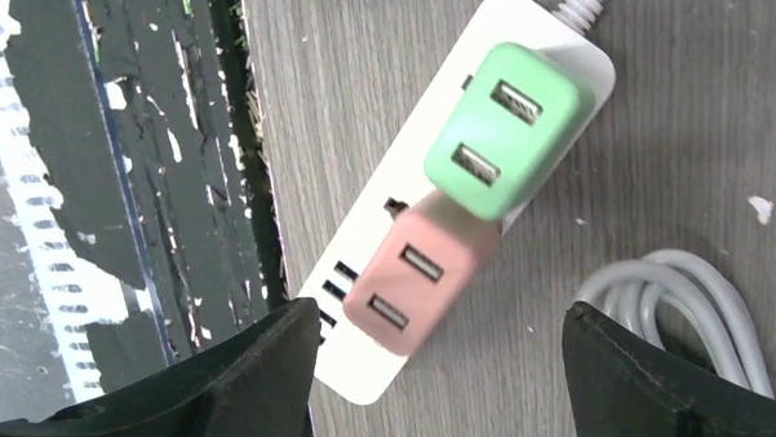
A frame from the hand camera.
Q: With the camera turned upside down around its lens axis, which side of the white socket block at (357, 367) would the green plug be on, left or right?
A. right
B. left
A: B
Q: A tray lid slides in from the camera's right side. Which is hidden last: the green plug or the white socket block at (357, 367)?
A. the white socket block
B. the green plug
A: A
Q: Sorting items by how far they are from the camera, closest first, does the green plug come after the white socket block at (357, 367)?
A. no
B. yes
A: A
